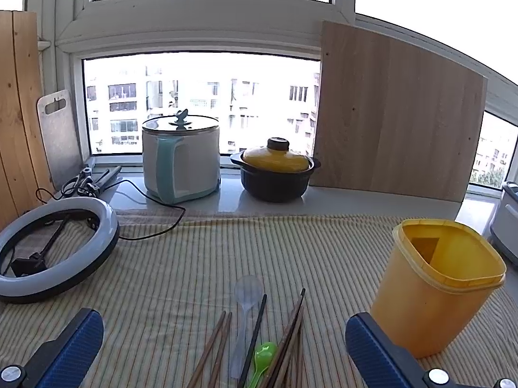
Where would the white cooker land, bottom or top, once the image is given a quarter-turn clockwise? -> Top.
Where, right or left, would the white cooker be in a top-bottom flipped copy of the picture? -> Left.
